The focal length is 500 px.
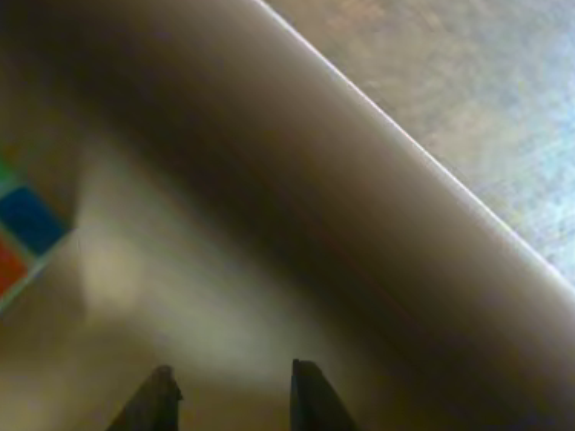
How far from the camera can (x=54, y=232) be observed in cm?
11.3

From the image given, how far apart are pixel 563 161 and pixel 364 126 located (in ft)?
0.14

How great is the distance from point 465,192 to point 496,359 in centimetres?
4.3

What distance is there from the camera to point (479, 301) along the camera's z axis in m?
0.12

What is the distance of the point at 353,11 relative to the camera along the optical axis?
0.336 feet

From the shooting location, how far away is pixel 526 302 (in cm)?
12.0

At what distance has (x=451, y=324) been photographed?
0.12m

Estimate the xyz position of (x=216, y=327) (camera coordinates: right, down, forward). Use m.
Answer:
(-0.018, 0.028, 0.126)

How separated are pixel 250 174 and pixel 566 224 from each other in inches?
2.75

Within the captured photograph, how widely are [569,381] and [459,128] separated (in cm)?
6.7

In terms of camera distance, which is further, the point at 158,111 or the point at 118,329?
the point at 118,329

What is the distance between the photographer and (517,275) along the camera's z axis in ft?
0.39

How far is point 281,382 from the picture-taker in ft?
0.43

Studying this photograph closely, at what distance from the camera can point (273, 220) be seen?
0.12m

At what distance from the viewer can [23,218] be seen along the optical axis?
0.11 m

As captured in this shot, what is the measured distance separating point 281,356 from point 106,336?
0.152 feet

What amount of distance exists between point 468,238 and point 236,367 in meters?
0.07

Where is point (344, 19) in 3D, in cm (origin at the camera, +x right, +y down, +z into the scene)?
(1.1, -4.0, 10.3)

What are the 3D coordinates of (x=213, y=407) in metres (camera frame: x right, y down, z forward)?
(-0.020, 0.052, 0.134)

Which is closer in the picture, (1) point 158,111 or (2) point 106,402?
(1) point 158,111
